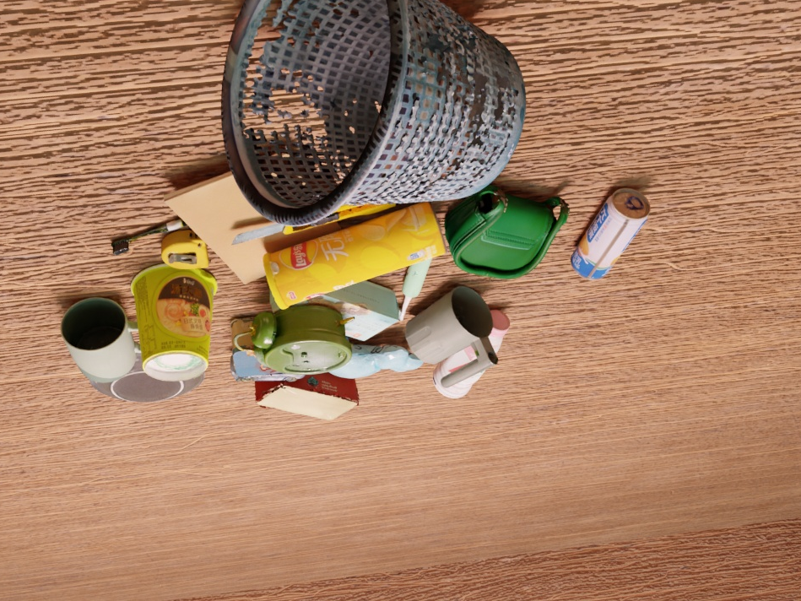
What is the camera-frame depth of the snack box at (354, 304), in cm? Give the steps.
Edges: (308, 300), (400, 318)
True size across the line of sight: about 12.8 cm
Size in the image = sqrt((400 - 308)^2 + (318 - 300)^2) = 94 px
Focal length: about 770 px
Distance = focal length * true size / size in the image = 770 * 12.8 / 94 = 104.9 cm
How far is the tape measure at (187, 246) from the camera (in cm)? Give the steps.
Edges: (161, 248), (207, 248)
True size across the line of sight: about 5.5 cm
Size in the image = 207 - 161 = 46 px
Distance = focal length * true size / size in the image = 770 * 5.5 / 46 = 92.1 cm
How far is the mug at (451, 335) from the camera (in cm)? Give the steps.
Edges: (411, 354), (485, 301)
True size across the line of sight: about 13.1 cm
Size in the image = sqrt((485 - 411)^2 + (354 - 301)^2) = 91 px
Distance = focal length * true size / size in the image = 770 * 13.1 / 91 = 110.8 cm
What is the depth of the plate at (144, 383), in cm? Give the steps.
Edges: (89, 381), (202, 373)
True size across the line of sight: about 18.0 cm
Size in the image = sqrt((202 - 89)^2 + (381 - 373)^2) = 113 px
Distance = focal length * true size / size in the image = 770 * 18.0 / 113 = 122.7 cm
